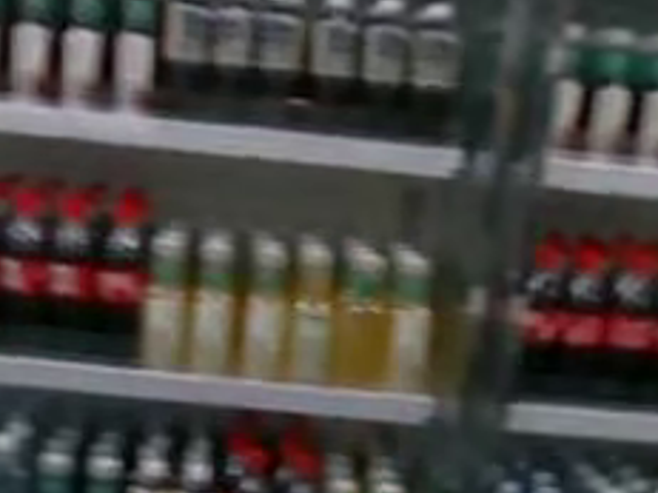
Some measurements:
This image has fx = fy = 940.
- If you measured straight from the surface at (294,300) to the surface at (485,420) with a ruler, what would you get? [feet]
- 1.1ft
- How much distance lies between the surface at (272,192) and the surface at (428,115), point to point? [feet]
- 1.2ft
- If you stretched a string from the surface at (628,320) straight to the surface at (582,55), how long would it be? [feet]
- 1.3ft
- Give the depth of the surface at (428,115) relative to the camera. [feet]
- 4.7ft
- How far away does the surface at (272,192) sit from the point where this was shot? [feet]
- 5.4ft
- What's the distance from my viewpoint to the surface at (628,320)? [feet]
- 4.7ft
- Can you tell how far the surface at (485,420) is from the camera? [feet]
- 4.2ft
